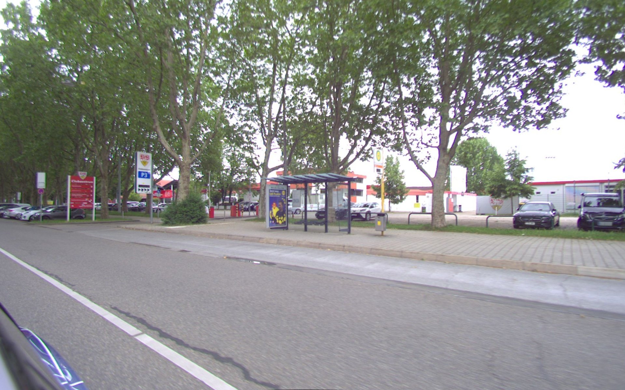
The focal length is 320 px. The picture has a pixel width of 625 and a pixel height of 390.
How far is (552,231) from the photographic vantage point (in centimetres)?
1494

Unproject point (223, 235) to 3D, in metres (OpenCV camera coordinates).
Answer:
(-3.77, 1.80, 14.57)

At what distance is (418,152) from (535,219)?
7196 millimetres

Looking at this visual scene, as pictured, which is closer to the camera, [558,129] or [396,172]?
[558,129]

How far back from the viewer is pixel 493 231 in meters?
15.8

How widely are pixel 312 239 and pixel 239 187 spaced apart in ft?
163

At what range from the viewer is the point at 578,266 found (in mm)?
7137

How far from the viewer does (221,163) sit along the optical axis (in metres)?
35.9

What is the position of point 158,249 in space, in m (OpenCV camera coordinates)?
(-5.14, 1.86, 11.15)

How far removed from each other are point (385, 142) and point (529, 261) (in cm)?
1877

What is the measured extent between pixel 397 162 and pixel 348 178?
3074 cm

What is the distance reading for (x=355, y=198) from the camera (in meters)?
68.0

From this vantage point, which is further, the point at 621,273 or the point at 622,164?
the point at 622,164

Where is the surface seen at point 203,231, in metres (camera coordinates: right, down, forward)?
(-5.13, 1.82, 16.04)

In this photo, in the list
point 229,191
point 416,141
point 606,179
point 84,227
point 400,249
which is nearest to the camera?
point 400,249

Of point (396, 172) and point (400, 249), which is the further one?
point (396, 172)

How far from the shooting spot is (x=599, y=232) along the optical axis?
1464 cm

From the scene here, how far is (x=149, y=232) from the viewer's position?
58.1 feet

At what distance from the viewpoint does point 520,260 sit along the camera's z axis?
7.75m

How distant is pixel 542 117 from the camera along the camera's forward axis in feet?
53.8

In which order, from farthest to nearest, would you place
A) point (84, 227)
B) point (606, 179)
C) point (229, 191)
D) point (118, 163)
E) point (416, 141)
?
point (229, 191) > point (118, 163) > point (606, 179) > point (84, 227) > point (416, 141)

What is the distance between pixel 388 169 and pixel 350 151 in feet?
67.3

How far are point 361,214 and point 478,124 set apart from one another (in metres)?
10.1
